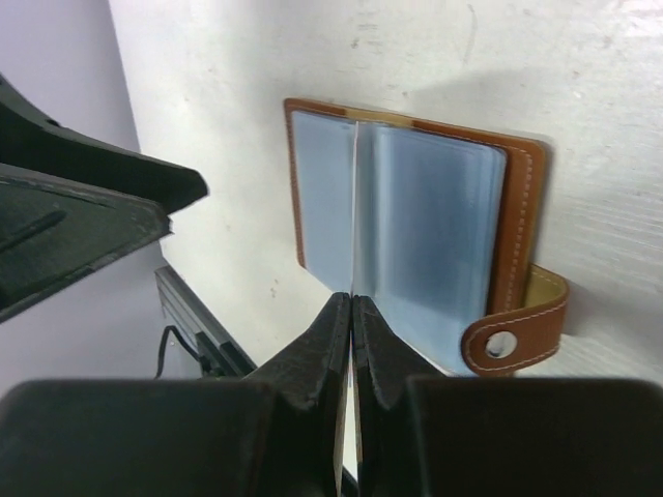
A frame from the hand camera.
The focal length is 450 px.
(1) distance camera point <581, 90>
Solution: roughly 4.9 inches
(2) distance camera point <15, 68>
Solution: roughly 21.7 inches
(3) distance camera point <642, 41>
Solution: roughly 4.3 inches
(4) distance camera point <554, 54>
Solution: roughly 5.0 inches
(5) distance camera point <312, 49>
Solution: roughly 9.0 inches
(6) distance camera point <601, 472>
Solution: roughly 1.1 inches
